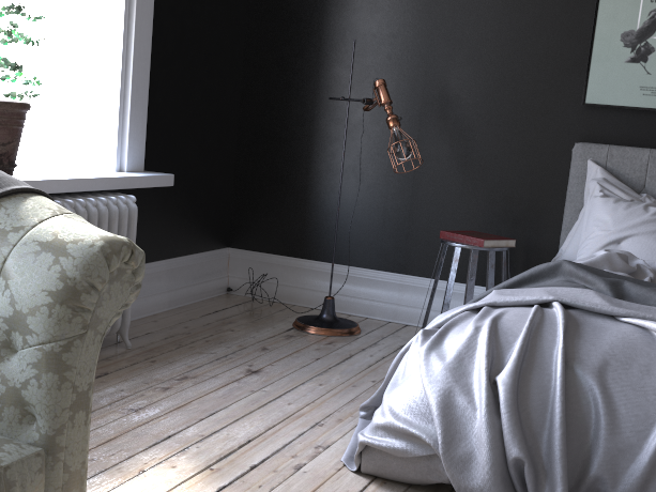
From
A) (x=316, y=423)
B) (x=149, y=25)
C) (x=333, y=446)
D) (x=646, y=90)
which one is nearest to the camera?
(x=333, y=446)

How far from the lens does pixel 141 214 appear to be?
570cm

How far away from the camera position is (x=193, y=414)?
4.05 m

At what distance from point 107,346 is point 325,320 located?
1.45 m

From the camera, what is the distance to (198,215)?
20.8ft

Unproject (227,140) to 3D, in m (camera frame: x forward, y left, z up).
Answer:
(6.59, 0.70, 0.73)

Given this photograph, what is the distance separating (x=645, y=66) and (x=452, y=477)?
11.1ft

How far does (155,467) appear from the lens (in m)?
3.41

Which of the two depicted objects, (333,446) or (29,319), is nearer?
(29,319)

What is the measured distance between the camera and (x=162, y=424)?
3.89 metres

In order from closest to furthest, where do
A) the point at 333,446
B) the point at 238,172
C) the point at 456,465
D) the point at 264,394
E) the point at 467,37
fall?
the point at 456,465, the point at 333,446, the point at 264,394, the point at 467,37, the point at 238,172

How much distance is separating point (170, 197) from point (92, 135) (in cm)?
80

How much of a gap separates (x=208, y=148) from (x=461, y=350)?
11.0 feet

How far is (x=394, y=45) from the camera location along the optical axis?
623 cm

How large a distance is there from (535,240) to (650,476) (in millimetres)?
3060

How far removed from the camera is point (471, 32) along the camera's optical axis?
6.04 meters

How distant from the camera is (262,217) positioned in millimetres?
6696

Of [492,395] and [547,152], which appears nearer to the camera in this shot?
[492,395]

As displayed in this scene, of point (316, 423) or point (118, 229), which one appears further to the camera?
point (118, 229)

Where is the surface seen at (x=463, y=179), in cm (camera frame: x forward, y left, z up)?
(614, -87, 43)

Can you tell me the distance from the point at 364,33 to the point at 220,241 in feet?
5.68

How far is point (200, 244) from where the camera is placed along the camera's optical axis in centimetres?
643

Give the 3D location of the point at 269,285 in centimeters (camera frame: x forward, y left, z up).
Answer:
(669, 42, -28)
